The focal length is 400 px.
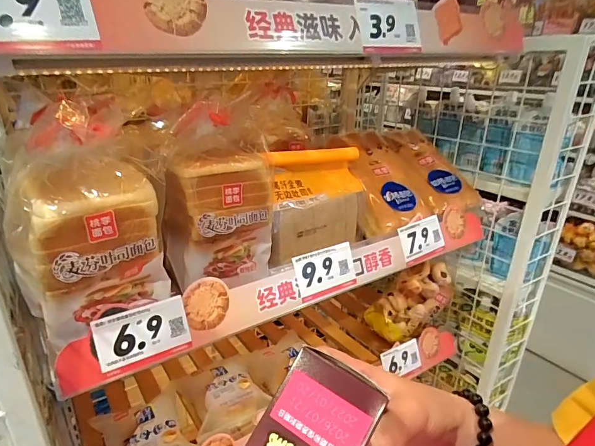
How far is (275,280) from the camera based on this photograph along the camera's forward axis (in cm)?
48.7

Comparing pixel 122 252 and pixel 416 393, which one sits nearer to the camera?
pixel 416 393

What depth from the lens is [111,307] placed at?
380 millimetres

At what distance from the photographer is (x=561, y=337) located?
5.832ft

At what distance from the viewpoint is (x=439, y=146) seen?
0.836 meters

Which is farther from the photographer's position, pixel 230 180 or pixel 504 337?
pixel 504 337

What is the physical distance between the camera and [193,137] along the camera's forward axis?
0.455 m

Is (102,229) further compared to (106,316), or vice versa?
(106,316)

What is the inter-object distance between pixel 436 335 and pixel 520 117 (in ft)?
1.348

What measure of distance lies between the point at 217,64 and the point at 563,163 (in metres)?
0.592

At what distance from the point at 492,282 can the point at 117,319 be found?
685mm

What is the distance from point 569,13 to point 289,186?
1635 mm

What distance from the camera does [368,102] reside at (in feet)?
2.935

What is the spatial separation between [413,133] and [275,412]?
2.256ft

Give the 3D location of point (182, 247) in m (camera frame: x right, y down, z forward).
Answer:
(-0.145, 0.031, 0.485)

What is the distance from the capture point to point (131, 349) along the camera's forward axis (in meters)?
0.388

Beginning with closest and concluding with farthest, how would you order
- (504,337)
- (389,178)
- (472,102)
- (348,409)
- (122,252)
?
(348,409), (122,252), (389,178), (472,102), (504,337)

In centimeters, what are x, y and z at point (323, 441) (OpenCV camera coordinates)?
(1.2, 10.4, 18.7)

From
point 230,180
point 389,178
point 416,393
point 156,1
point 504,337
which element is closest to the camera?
point 416,393

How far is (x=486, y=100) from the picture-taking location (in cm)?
72.9

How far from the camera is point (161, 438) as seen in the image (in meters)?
0.510

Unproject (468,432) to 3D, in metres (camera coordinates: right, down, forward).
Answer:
(0.124, 0.154, 0.297)

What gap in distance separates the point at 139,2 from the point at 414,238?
0.473m
